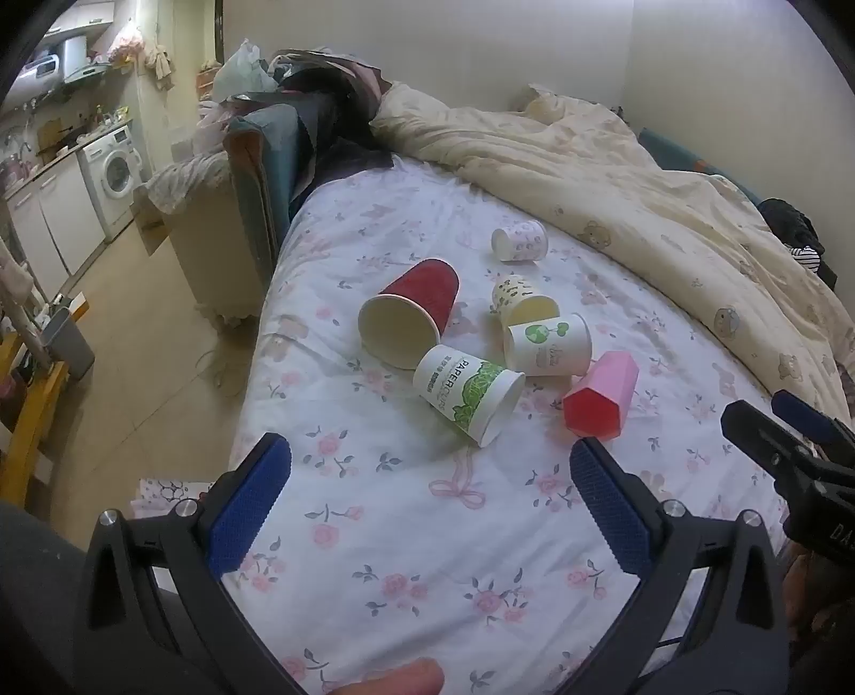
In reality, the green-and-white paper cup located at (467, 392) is 57mm wide.
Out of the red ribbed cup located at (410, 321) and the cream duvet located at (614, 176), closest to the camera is the red ribbed cup.
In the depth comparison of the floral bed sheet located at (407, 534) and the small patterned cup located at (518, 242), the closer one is the floral bed sheet.
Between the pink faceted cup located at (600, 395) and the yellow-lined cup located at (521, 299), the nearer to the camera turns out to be the pink faceted cup.
